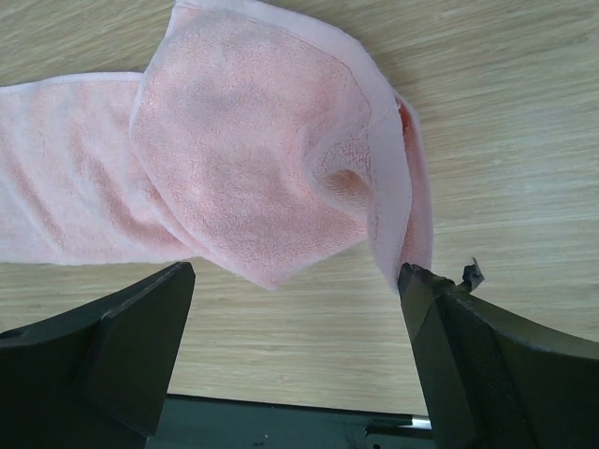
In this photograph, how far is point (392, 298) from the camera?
0.296m

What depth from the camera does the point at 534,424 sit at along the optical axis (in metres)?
0.067

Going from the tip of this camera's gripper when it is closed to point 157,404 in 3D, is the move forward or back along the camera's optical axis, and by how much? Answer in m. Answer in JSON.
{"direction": "back", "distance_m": 0.034}

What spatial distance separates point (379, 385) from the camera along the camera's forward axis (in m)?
0.323

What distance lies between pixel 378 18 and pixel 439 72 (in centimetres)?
5.4

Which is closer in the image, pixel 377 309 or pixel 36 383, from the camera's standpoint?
pixel 36 383

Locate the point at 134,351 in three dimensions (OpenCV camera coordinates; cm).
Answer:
(-4.5, 3.4, 9.8)

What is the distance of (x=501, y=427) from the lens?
76mm

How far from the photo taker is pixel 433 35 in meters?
0.235

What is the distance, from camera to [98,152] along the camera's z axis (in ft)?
1.151

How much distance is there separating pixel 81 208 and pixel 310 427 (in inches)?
12.70

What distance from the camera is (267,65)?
0.253 meters

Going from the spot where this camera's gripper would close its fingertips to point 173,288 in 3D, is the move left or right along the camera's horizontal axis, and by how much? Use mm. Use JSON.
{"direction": "left", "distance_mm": 42}

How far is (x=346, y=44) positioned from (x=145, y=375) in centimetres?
21.7

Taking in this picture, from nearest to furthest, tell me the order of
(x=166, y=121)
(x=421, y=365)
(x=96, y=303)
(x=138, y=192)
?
(x=96, y=303), (x=421, y=365), (x=166, y=121), (x=138, y=192)

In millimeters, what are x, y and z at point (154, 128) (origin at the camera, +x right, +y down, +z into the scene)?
(-118, -77, 294)

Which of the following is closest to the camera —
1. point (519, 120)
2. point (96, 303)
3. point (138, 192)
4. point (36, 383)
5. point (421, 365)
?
point (36, 383)

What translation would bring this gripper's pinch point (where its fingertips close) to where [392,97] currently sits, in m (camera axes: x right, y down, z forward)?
(0.054, -0.089, 0.056)

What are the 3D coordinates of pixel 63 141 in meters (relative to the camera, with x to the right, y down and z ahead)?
(-0.238, -0.083, 0.363)

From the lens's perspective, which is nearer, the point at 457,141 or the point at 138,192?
the point at 457,141

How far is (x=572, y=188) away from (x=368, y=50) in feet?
0.530

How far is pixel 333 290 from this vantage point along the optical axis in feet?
1.021

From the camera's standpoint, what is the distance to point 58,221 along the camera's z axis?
1.305 feet

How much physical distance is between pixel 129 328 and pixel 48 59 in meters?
0.363

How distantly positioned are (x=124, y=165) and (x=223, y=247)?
12.8 centimetres

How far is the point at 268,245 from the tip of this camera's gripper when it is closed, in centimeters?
13.6
